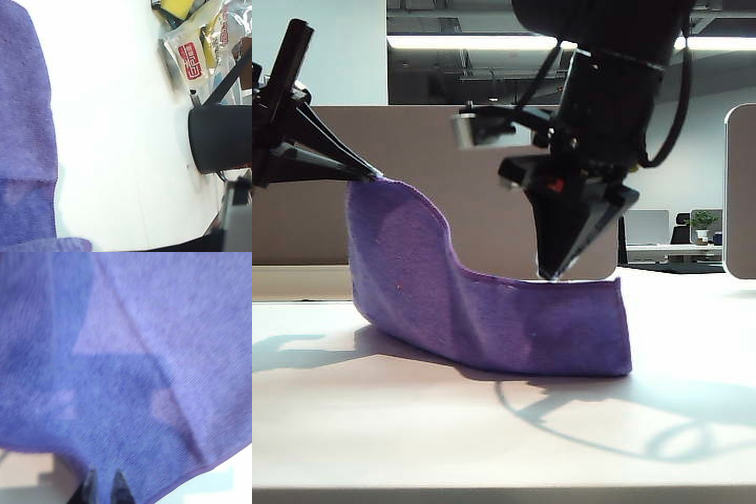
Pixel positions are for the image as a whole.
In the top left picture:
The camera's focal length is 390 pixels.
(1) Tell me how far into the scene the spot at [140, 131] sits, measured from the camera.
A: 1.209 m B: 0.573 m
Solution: B
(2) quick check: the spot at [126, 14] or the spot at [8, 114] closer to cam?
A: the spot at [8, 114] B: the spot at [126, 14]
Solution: A
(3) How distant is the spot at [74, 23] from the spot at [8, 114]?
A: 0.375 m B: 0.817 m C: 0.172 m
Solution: C
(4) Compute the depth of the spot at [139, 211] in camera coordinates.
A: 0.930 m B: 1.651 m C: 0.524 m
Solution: C
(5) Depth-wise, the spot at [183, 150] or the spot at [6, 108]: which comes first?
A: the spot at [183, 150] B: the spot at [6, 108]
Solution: B
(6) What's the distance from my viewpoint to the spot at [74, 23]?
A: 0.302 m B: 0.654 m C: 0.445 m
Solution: C
